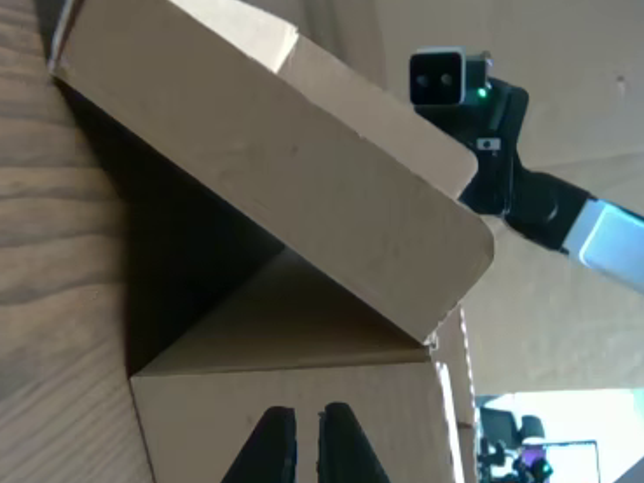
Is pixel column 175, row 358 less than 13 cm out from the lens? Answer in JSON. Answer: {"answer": false}
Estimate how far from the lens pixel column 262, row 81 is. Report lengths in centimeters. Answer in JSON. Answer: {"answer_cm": 14.8}
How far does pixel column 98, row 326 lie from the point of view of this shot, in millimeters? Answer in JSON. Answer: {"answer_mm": 176}
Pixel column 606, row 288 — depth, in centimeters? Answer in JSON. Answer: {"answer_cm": 96.7}
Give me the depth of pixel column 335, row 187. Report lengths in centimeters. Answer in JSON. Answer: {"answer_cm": 15.2}
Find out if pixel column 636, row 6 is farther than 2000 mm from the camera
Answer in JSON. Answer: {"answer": false}
